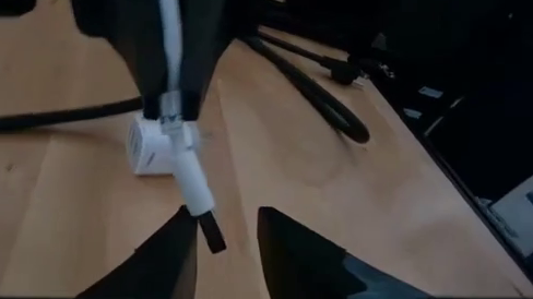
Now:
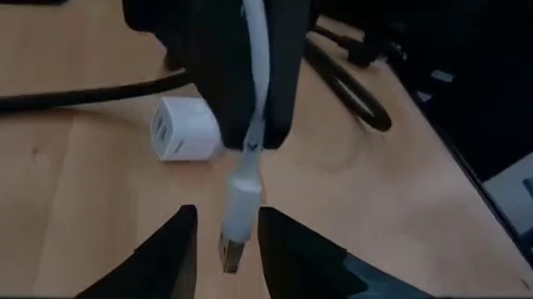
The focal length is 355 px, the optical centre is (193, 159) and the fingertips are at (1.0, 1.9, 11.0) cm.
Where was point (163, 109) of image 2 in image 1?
[135, 126]
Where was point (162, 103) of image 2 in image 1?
[134, 121]
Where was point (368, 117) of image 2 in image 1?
[347, 129]
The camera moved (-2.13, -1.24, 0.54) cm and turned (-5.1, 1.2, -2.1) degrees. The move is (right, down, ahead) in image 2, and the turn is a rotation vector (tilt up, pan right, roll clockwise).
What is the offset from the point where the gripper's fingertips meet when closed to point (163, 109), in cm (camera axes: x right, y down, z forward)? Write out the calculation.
Same point in image 1: (135, 126)
Lens distortion: small
Corrected for the turn = (135, 126) rotated by (5.1, -1.2, 2.1) degrees = (128, 91)
Parallax in x = 128 − 163 = -35 px
Pixels from centre = 128 − 193 = -65 px
Depth = (focal length × move right − pixels from centre × move ahead) ÷ parallax = (355 × (-2.13) − (-65) × 0.54) ÷ (-35) = (-756.15 − (-35.1)) ÷ (-35) = -721.05 ÷ (-35) = 20.6 cm
Right of the camera = (x − centre x) × depth ÷ focal length = (163 − 193) × 20.6 ÷ 355 = -1.7 cm
Down from the camera = (y − centre y) × depth ÷ focal length = (109 − 159) × 20.6 ÷ 355 = -2.9 cm
Offset = (right, down, depth) − fingertips = (-1.7, -2.9, 20.6) − (1.0, 1.9, 11.0) = (-2.7, -4.8, 9.6) cm
Between the fingers? no
